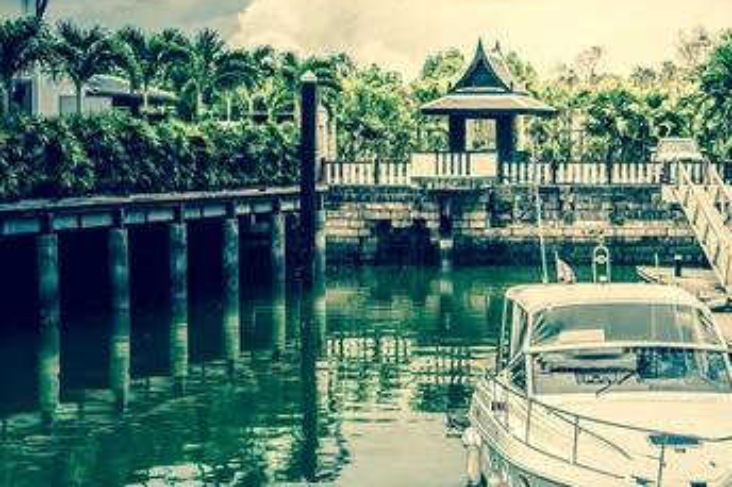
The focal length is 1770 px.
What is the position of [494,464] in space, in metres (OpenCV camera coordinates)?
(1.40, 2.42, 19.22)

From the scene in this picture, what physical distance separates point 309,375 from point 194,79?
33032 mm

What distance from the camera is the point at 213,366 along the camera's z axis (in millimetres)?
34518

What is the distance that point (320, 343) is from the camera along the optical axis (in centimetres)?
3861

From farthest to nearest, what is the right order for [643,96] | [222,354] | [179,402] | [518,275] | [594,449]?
[643,96]
[518,275]
[222,354]
[179,402]
[594,449]

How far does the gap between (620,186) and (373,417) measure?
32.3 m

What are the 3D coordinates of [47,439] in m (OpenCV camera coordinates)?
(-4.72, 2.91, 26.40)

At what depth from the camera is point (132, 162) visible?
4409 centimetres

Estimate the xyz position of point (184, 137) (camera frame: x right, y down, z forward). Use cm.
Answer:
(-474, -277, 4652)

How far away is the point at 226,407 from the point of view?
29617mm

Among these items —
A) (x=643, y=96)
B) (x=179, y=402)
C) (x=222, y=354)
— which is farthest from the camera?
(x=643, y=96)

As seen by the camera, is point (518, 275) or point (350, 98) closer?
point (518, 275)

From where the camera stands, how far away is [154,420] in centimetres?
2818

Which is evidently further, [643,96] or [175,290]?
[643,96]

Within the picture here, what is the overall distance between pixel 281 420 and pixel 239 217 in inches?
979

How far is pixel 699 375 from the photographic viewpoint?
758 inches

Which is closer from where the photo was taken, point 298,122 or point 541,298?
point 541,298

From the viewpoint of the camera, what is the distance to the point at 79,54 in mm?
49375

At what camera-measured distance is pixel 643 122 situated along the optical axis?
70004 mm

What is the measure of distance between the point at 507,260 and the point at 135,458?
35.0m

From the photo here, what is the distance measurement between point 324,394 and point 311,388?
862 mm

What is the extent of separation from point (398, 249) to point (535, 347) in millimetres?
39752

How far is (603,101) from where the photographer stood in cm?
7009
